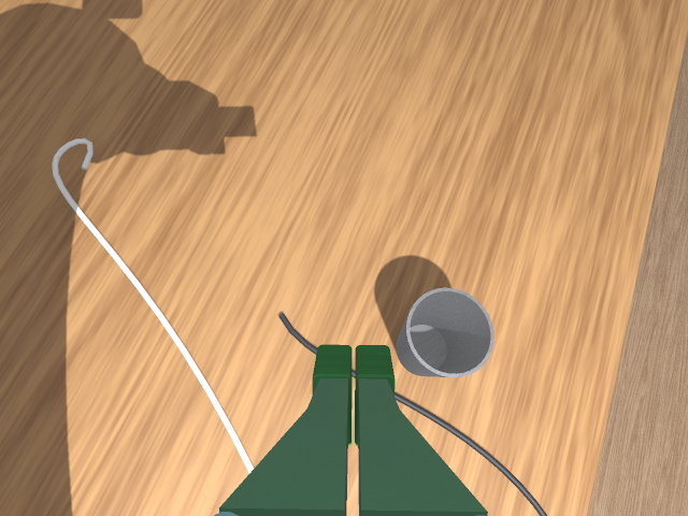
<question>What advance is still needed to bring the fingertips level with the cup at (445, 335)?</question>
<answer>About 35.3 cm</answer>
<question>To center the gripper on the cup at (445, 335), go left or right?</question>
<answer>Right</answer>
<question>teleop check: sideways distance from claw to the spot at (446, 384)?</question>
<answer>8.8 cm to the right</answer>
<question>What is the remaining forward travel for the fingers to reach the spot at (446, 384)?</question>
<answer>About 33.7 cm</answer>
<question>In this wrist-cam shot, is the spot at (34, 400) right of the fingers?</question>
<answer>Nope</answer>
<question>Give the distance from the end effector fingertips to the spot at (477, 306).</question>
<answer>About 32.5 cm</answer>
